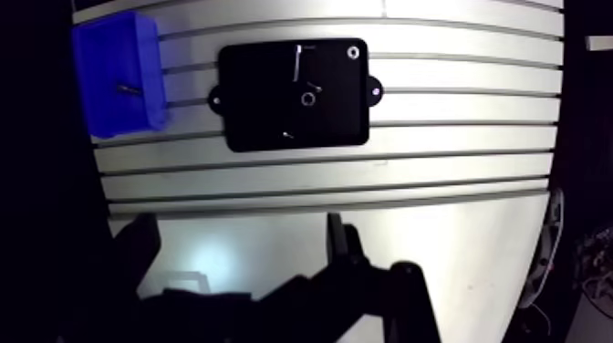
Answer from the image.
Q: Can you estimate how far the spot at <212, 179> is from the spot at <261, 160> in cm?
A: 8 centimetres
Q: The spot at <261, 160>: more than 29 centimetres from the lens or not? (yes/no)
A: Yes
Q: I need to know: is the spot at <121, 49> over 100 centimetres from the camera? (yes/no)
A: No
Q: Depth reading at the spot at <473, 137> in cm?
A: 50 centimetres or so.
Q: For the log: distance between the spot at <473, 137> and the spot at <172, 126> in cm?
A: The distance is about 46 centimetres.
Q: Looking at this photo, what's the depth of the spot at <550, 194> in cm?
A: Estimated at 54 centimetres.
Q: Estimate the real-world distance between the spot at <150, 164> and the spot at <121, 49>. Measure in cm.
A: It's about 19 centimetres.
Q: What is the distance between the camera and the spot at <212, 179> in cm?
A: Looks like 52 centimetres.
